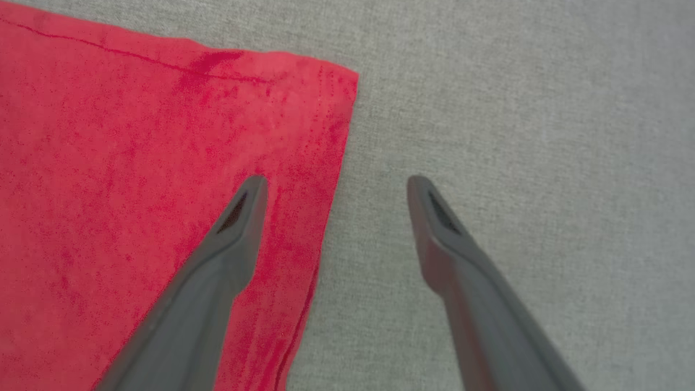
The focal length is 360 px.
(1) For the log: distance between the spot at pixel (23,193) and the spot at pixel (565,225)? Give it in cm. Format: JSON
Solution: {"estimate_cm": 24.9}
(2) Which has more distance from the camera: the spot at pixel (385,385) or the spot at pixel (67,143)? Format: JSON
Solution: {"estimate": "spot at pixel (385,385)"}
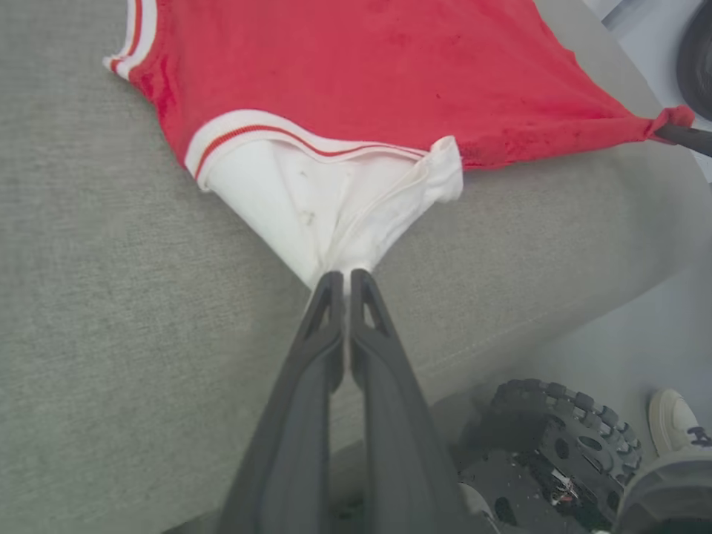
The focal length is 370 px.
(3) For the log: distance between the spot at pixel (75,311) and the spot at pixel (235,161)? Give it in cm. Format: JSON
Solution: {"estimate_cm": 9.6}
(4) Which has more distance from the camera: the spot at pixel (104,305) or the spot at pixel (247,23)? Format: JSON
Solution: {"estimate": "spot at pixel (247,23)"}
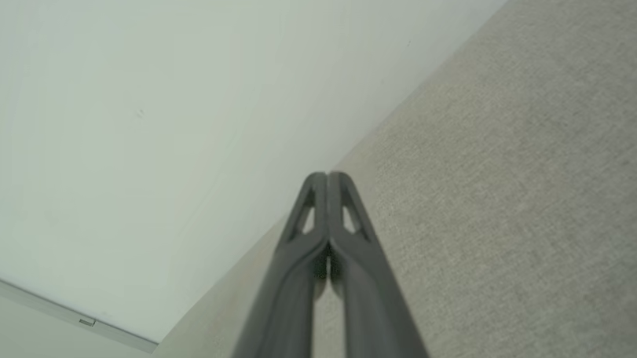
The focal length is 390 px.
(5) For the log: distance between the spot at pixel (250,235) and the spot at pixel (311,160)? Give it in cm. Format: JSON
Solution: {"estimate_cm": 23.4}
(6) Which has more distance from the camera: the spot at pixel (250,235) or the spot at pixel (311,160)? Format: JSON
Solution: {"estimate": "spot at pixel (250,235)"}
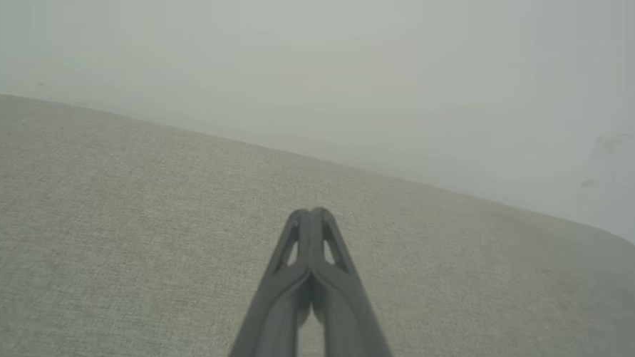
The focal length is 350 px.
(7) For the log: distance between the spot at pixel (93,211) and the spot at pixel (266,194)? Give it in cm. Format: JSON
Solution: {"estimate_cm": 14.8}
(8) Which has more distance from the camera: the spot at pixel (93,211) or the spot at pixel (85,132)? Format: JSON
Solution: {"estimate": "spot at pixel (85,132)"}
